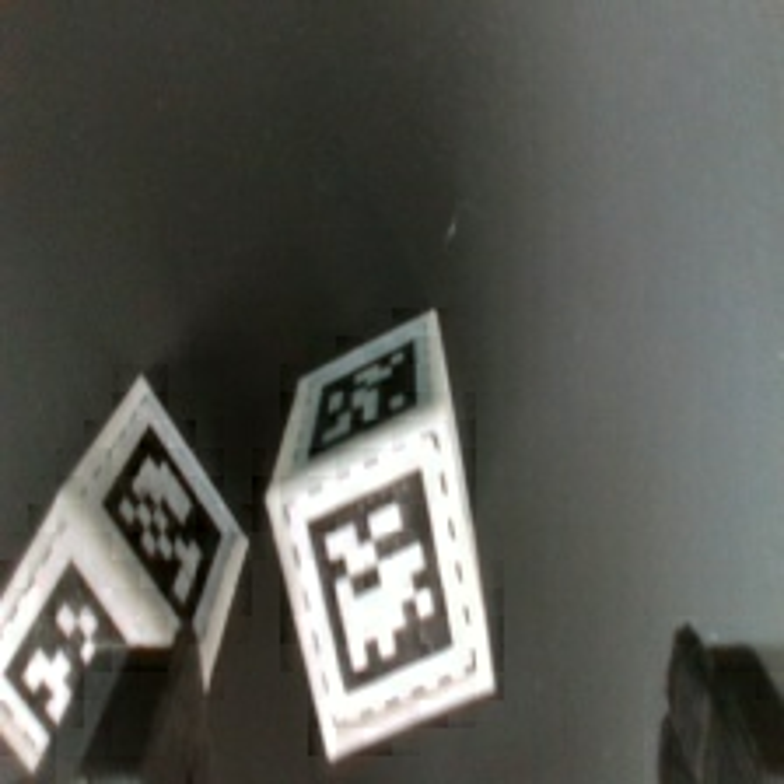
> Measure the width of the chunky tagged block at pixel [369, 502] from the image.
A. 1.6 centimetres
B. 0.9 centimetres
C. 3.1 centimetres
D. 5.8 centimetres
C
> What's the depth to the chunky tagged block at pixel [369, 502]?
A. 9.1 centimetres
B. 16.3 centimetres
A
